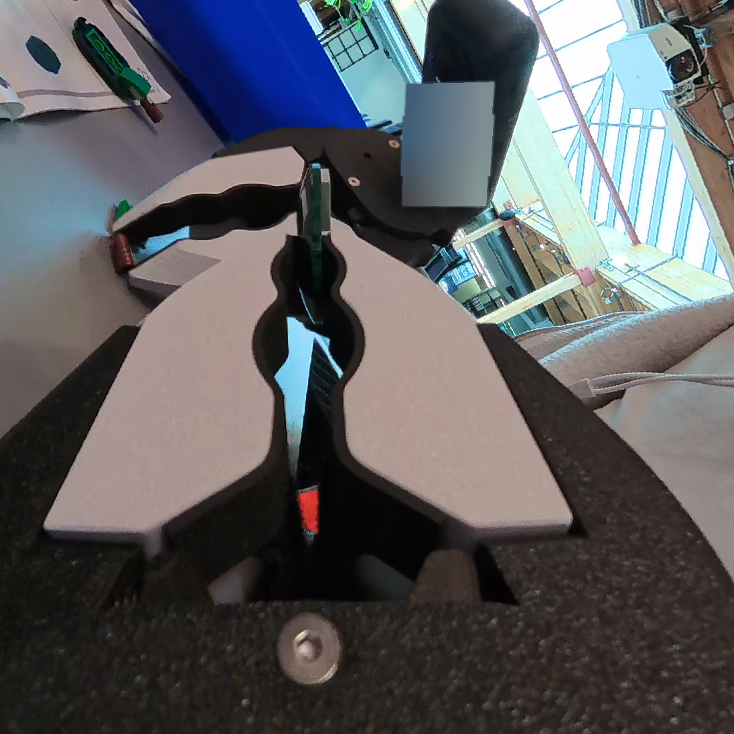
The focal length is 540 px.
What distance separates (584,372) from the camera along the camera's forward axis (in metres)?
0.375

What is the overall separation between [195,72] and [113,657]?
0.425 meters

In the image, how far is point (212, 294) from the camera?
10.0 cm

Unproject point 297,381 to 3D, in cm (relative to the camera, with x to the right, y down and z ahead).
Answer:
(-4.5, 0.6, 32.5)

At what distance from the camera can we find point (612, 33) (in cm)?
470.0

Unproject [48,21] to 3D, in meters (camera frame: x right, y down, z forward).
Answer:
(-0.152, -0.164, 0.217)

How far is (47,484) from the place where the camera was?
69 millimetres

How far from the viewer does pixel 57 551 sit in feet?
0.207

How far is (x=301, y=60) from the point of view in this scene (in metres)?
0.381

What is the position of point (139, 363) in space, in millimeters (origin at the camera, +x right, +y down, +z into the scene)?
(-37, -1, 85)

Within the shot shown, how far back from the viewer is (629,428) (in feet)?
1.056

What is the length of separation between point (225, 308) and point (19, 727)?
2.49 inches

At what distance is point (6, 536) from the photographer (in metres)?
0.063

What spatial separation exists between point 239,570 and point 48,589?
12.9 cm

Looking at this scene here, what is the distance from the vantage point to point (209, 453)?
0.074 m
